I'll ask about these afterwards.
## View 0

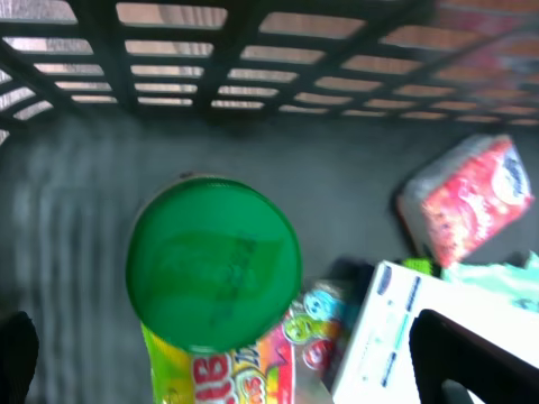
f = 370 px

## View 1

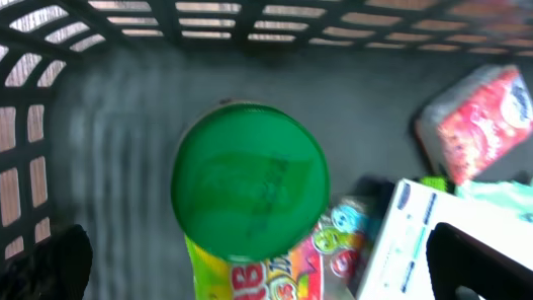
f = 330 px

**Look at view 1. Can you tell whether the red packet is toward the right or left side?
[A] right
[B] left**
[A] right

